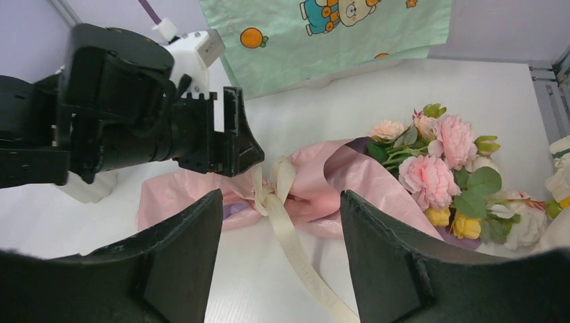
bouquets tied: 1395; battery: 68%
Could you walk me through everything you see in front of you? A bouquet of pink, peach and yellow flowers in pink wrapping lies on a white table, with a cream ribbon around the wrapping. A pale green cloth with cartoon prints is behind it, and a black robot gripper reaches in from the left. Two dark gripper fingers are at the bottom of the view, and more pale flowers are at the right edge.
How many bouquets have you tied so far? I have tied 1395 bouquets so far.
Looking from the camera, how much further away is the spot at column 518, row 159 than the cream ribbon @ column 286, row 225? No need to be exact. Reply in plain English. About 110 mm further away.
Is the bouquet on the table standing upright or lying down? Lying down
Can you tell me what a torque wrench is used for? It is used to tighten bolts or nuts to a specific torque.
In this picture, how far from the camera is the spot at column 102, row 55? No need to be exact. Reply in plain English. Roughly 198 mm.
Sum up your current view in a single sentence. A black robot gripper is near the ribbon on a pink-wrapped flower bouquet lying on a white table.
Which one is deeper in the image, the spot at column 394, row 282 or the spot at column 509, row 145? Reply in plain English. The spot at column 509, row 145 is further away.
